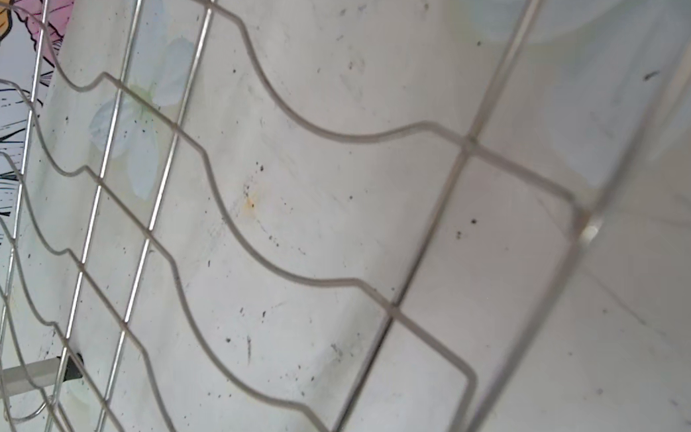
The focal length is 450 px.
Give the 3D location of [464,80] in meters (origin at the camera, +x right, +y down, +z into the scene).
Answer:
(0.035, -0.037, 0.136)

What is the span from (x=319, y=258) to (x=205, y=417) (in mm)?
105

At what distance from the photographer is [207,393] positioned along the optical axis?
0.21 meters

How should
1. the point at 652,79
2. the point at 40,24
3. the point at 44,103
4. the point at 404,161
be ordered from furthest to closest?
the point at 44,103 → the point at 40,24 → the point at 404,161 → the point at 652,79

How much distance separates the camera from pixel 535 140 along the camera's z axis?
124 millimetres

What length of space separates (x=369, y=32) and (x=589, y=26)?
6.8 centimetres

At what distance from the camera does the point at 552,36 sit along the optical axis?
0.12m

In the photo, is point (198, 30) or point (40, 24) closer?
point (198, 30)

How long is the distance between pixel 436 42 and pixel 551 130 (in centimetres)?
4.4

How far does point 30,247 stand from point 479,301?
0.36 meters

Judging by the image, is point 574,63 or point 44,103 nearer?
point 574,63

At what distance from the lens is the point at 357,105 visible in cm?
15.9

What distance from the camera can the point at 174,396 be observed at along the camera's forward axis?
0.747ft

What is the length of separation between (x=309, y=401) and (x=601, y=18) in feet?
0.49

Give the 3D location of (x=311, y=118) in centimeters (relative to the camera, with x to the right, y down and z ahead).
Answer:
(-1.4, -3.4, 17.2)

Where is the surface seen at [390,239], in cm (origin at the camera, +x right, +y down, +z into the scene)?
(1.5, 0.8, 15.1)

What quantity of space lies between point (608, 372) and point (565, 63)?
7.5cm

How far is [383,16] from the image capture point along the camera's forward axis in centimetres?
15.3

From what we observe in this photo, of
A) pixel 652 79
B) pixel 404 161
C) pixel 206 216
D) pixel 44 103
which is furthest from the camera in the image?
pixel 44 103

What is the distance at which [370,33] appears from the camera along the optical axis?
0.16 metres

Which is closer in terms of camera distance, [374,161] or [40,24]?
[374,161]

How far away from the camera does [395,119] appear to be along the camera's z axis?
0.493ft

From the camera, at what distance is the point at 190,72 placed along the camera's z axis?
8.50 inches
